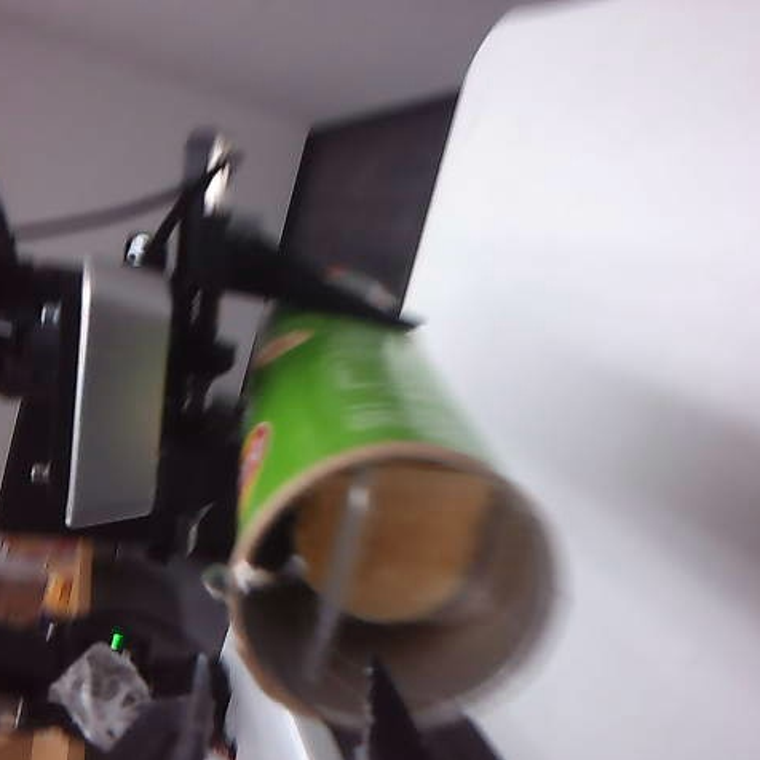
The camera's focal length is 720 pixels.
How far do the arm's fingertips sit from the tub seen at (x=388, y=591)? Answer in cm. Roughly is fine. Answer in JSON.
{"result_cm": 8}
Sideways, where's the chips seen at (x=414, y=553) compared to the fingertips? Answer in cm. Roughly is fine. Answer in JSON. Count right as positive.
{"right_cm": 2}
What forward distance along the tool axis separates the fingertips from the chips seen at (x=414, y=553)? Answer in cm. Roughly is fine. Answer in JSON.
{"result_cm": 6}
